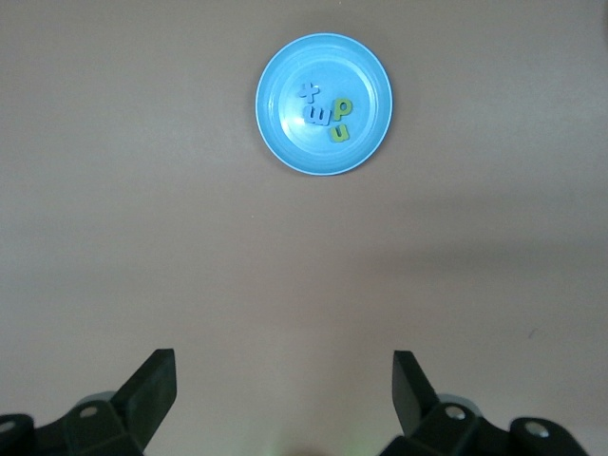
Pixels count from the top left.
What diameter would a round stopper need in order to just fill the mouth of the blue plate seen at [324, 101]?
0.187m
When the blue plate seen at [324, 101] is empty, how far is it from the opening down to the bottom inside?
0.018m
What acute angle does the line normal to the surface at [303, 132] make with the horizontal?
89 deg
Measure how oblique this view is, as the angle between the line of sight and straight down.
11 deg
